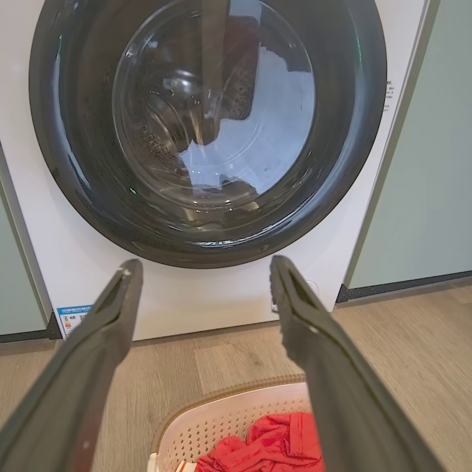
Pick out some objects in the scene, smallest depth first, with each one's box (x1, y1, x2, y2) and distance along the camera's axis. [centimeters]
red cloth: [195, 412, 324, 472]; 45.0 cm
beige laundry basket: [148, 375, 311, 472]; 46.0 cm

